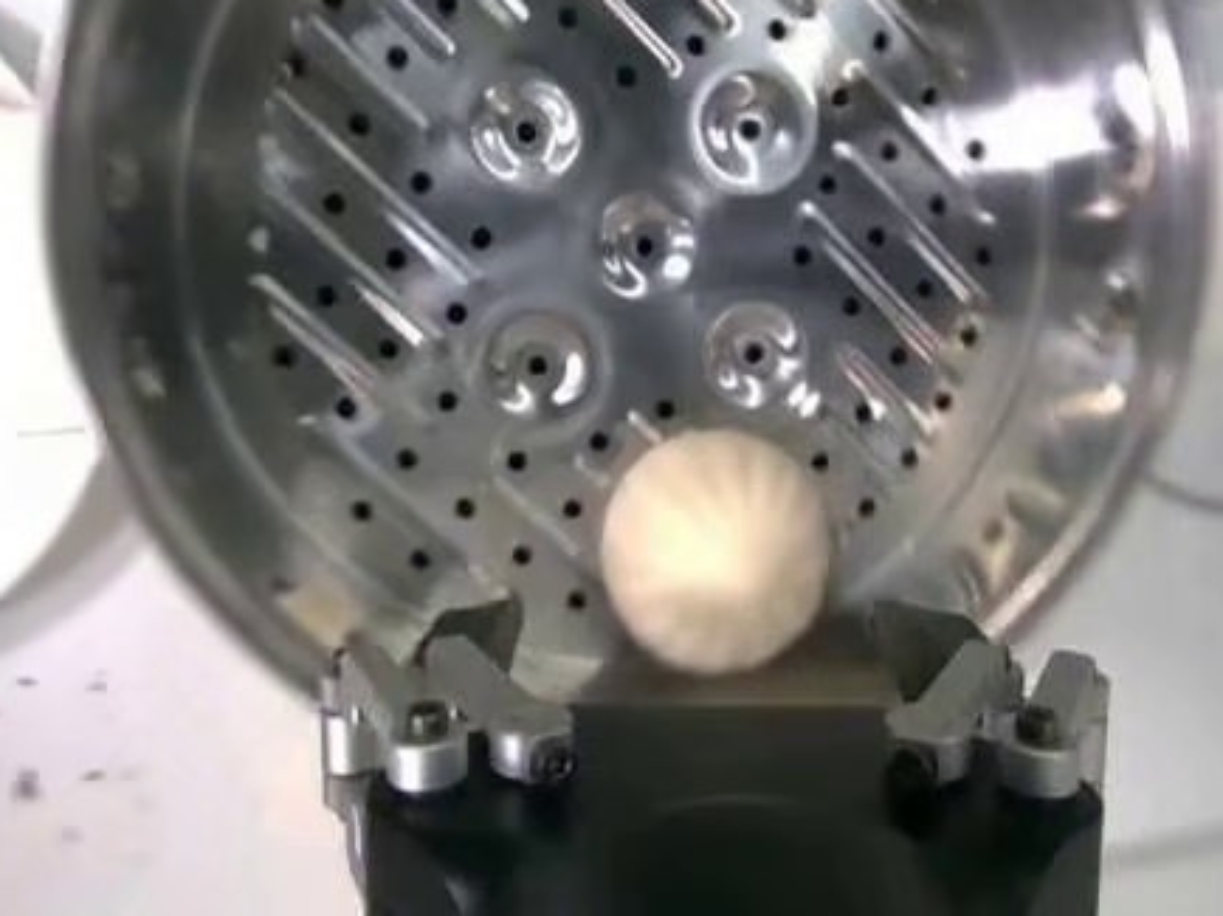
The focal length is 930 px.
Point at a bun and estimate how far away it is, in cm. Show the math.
Position in the image: (717, 542)
Opposite edges: (714, 429), (714, 672)
Size in pixels = 672 - 429 = 243 px
Real size ≈ 7.5 cm
Distance = focal length · real size / size in pixels = 930 · 7.5 / 243 = 28.7 cm
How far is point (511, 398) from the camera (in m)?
0.301
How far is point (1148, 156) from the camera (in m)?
0.260
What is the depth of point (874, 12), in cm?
30.6
